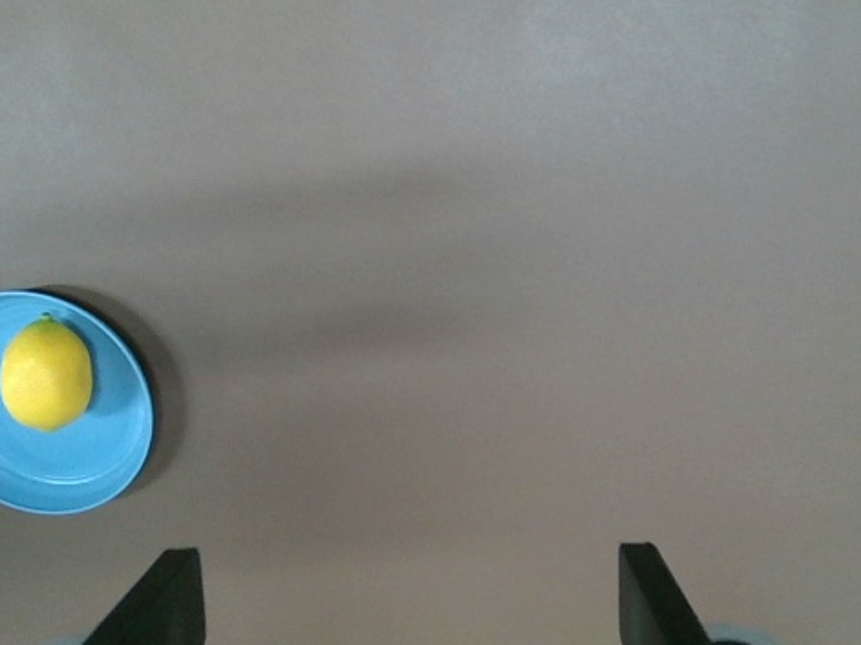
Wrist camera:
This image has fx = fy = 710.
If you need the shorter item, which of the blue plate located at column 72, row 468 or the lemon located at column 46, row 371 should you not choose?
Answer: the blue plate
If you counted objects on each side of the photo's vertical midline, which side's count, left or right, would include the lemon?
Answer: left
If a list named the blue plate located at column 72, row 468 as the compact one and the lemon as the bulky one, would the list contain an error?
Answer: yes
